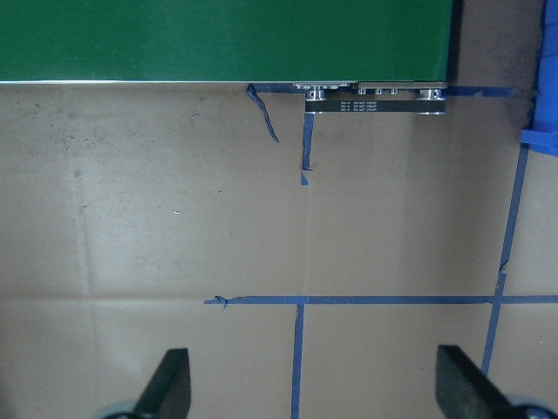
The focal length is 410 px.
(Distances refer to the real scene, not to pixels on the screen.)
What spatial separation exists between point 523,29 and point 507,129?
0.332ft

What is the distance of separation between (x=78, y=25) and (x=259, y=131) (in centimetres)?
18.6

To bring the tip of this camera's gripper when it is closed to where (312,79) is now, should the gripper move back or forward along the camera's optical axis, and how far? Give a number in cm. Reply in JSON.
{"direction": "forward", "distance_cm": 18.8}

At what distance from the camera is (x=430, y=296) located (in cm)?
48.4

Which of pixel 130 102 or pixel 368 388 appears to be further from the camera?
pixel 368 388

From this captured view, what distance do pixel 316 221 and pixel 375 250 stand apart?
0.252 feet

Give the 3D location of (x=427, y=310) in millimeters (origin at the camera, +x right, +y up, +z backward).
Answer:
(177, -121, -488)

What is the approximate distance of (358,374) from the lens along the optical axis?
508 millimetres

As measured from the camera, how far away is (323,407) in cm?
51.8

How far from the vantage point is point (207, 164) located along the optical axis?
17.14 inches

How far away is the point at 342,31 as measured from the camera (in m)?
0.341

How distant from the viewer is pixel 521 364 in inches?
20.19

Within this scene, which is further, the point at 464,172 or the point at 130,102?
the point at 464,172

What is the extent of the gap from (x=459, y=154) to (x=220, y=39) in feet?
0.911

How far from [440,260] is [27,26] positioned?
46.9 centimetres

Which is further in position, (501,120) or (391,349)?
(391,349)

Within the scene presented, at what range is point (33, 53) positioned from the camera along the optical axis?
0.336 meters

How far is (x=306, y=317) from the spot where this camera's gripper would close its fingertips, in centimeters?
33.3

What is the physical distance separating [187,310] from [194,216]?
11.6cm

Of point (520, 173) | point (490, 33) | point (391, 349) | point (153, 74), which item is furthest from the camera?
point (391, 349)

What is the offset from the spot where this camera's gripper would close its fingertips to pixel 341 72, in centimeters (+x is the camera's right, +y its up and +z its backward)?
(4.0, 17.6, -18.8)

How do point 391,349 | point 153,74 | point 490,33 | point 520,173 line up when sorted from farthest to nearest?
point 391,349
point 520,173
point 490,33
point 153,74

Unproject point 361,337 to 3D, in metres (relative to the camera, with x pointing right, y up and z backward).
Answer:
(0.098, -0.156, -0.494)

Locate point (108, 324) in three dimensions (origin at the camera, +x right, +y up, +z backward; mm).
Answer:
(-204, -136, -479)

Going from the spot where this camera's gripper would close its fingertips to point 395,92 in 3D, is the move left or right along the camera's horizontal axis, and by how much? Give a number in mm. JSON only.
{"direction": "right", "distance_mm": 88}

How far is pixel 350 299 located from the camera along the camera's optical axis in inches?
18.91

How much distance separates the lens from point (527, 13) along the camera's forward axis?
407 millimetres
